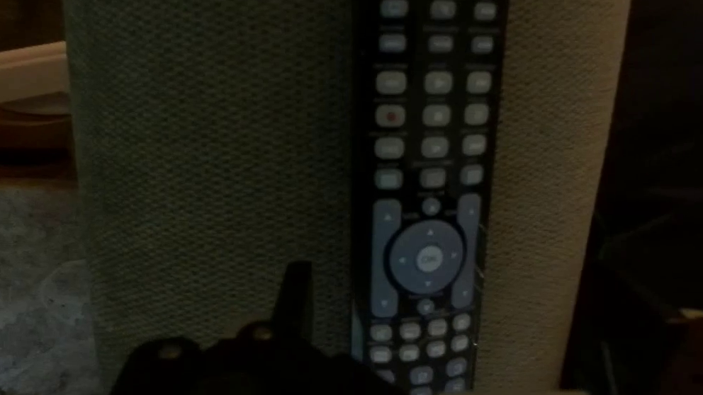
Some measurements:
Could you work out the distance between the couch fabric seen at (x=213, y=165) and the remote seen at (x=426, y=165)?
Approx. 3.0in

Is the surface at (x=57, y=226) further back in the scene than the couch fabric seen at (x=213, y=165)? (Y/N)
Y

Tell me the distance from the viewpoint to the remote seen at (x=426, y=165).
Approx. 6.4in

Work out whether the surface at (x=122, y=52) or the surface at (x=510, y=248) is the more distant one.
The surface at (x=510, y=248)

What's the camera's distance to the surface at (x=120, y=15)?
Approx. 7.2in

